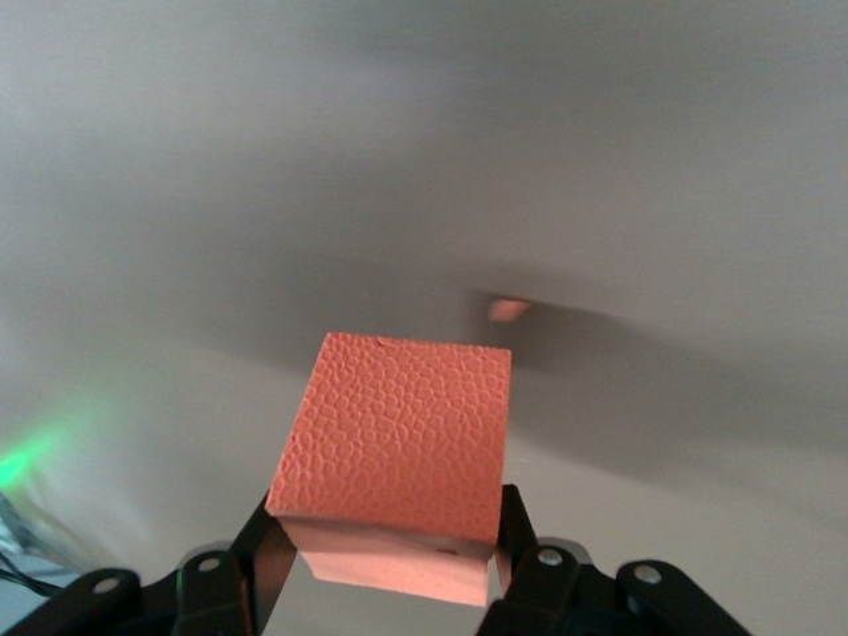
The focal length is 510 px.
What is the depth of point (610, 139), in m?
0.151
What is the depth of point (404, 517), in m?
0.120
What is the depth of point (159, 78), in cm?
20.4
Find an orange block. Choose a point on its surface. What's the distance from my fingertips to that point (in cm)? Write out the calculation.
Where the fingertips would meet: pixel (393, 506), depth ≈ 16.4 cm
Orange block: pixel (384, 496), depth ≈ 12.3 cm
Forward = object depth - fingertip depth = 12.3 - 16.4 = -4.1 cm
Right of the fingertips ≈ 0.1 cm
Down from the fingertips ≈ -1.7 cm
Distance = √(forward² + right² + down²) = √((-4.1)² + 0.1² + (-1.7)²) = 4.4 cm
